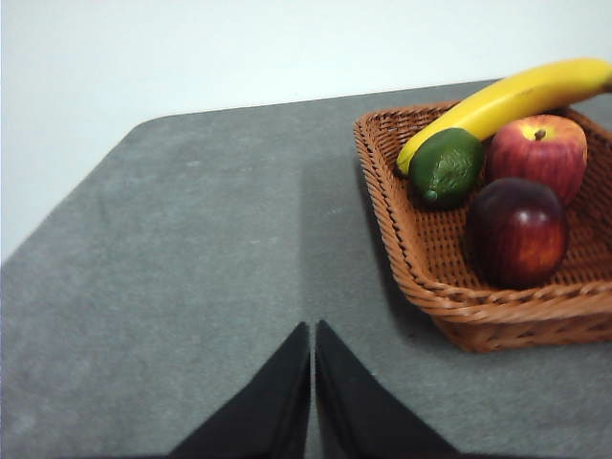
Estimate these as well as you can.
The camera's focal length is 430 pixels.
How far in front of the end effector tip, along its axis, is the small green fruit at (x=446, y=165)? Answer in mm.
232 mm.
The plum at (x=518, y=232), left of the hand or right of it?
The plum at (x=518, y=232)? right.
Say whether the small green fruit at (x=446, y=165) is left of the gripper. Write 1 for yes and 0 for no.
0
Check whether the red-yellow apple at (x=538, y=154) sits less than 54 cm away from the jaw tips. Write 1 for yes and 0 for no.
1
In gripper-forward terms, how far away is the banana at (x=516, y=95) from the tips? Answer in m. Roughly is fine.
I'd say 0.30 m.
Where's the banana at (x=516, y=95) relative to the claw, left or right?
Easy: right.
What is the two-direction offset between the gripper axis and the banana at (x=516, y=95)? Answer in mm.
It's 179 mm to the right and 48 mm up in the gripper's frame.
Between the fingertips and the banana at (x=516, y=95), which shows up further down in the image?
In the image, the fingertips appear further down.
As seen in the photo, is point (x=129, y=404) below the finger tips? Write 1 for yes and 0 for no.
1.
